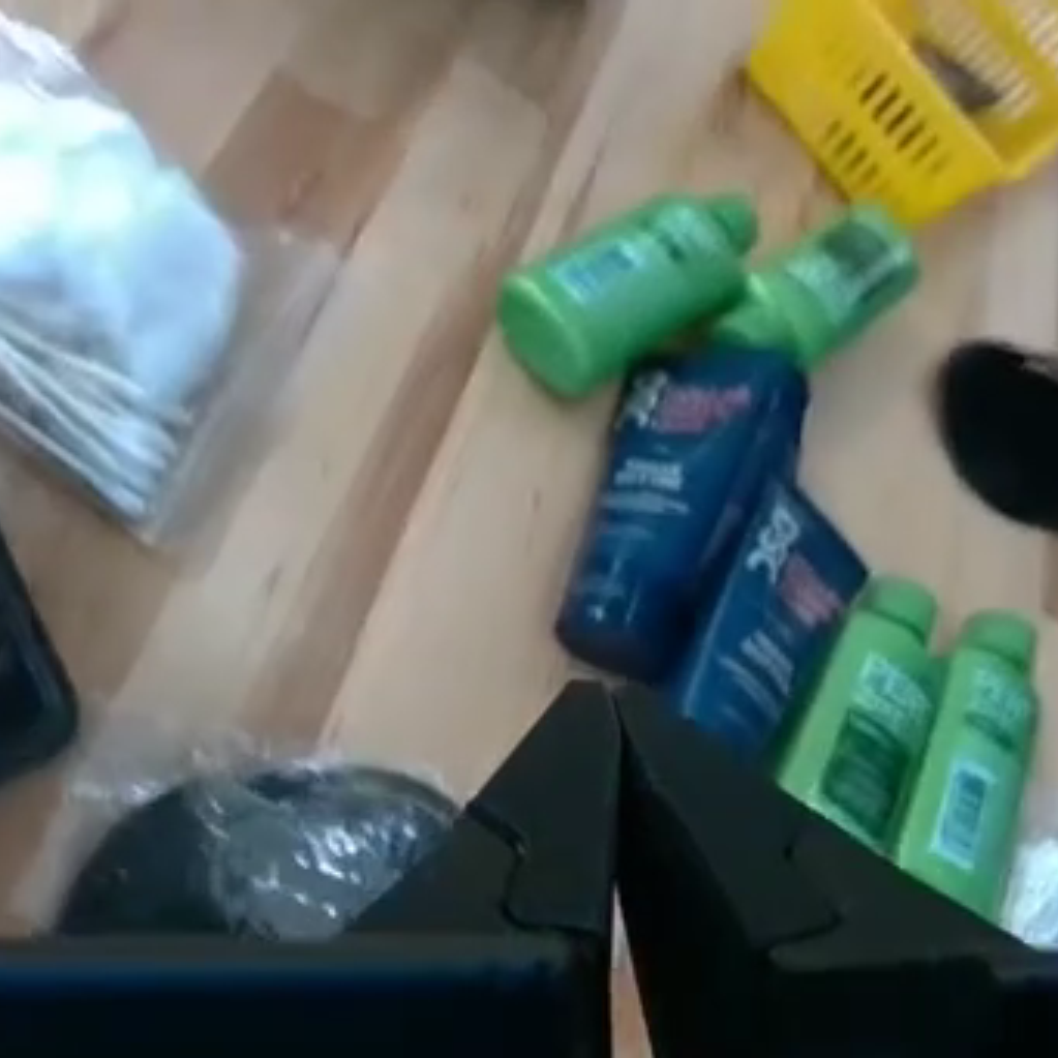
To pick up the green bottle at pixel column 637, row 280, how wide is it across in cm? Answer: Approximately 3.7 centimetres.
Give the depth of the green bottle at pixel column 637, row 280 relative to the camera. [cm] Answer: Its depth is about 28.4 centimetres.
